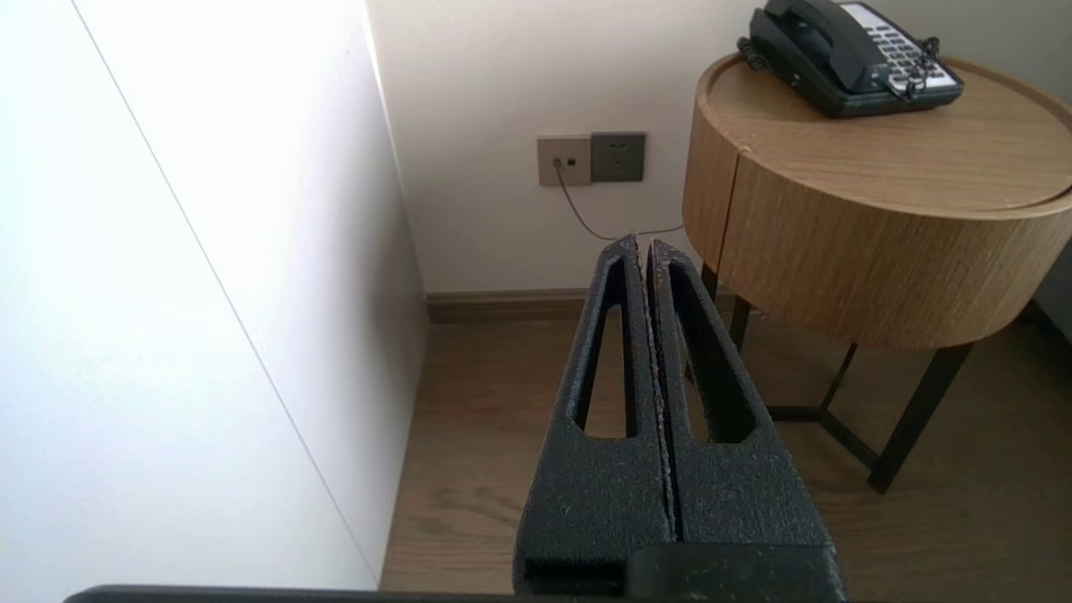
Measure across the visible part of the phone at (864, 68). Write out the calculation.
Actual span ≈ 23.7 cm
Edges: (753, 14), (940, 105)
Apparent span = √((940 - 753)² + (105 - 14)²) = 208 px
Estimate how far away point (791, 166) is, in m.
0.549
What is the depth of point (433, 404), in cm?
107.4
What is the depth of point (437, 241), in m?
1.083
